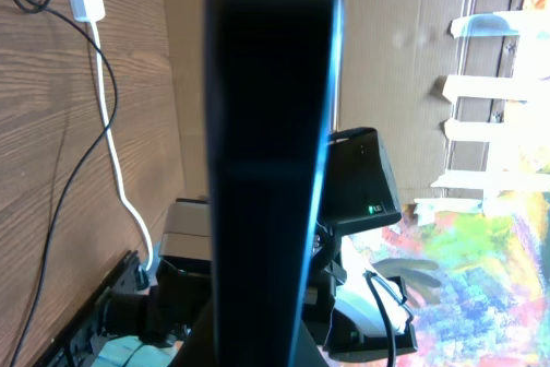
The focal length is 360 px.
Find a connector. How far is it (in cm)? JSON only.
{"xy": [87, 3], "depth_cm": 52.0}
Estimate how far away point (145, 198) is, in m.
0.780
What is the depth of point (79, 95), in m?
0.537
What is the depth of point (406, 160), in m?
0.955
